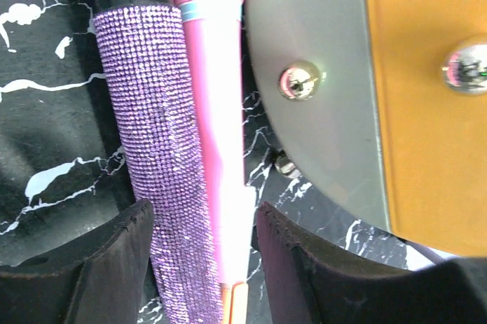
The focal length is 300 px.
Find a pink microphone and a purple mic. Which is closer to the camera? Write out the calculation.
Pink microphone: at (211, 17), depth: about 15.4 cm
Purple mic: at (141, 41), depth: about 12.7 cm
Depths: 12.7 < 15.4
Answer: purple mic
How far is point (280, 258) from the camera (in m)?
0.105
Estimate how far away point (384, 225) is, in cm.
19.3
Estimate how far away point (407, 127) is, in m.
0.149
